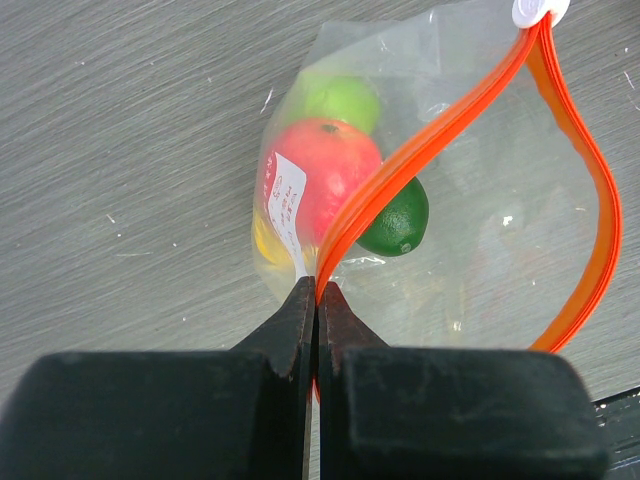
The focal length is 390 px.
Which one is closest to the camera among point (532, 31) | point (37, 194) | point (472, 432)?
point (472, 432)

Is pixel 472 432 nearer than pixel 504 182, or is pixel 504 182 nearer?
pixel 472 432

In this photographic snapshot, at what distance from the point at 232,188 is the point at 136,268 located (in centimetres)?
12.3

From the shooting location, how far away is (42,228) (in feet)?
1.24

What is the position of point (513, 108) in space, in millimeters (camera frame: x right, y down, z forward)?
(169, -116, 339)

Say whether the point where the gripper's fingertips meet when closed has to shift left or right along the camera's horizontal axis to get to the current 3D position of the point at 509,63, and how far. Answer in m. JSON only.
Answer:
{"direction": "right", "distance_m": 0.064}

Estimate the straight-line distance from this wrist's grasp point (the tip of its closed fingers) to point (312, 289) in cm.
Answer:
1.9

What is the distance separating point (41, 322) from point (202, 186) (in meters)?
0.22

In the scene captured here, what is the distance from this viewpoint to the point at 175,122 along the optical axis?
35.9 centimetres

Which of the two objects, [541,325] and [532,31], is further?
[541,325]

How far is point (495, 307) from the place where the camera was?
1.182 feet

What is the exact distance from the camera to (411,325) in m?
0.37

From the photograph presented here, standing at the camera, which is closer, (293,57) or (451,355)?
(451,355)

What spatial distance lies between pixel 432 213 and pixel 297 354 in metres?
0.30

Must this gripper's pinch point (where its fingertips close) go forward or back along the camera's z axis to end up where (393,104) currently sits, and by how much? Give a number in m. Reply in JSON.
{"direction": "forward", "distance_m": 0.195}

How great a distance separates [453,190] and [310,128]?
0.17 meters

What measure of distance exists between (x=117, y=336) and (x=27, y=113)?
229 mm

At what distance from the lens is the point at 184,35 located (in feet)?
1.15

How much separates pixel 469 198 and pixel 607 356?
19.6cm

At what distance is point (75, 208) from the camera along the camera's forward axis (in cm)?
37.4

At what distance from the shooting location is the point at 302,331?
0.09 meters

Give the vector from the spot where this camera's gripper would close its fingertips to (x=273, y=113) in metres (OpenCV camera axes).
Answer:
(-0.040, -0.132, 0.203)

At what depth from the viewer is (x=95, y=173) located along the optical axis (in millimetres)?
369

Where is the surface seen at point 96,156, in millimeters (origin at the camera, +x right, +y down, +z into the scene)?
(-211, -80, 367)

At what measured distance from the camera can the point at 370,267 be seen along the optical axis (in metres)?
0.36

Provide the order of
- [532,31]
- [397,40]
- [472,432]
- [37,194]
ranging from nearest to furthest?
[472,432] → [532,31] → [397,40] → [37,194]

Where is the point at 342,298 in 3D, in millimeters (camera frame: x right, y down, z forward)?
(7, 17, 121)
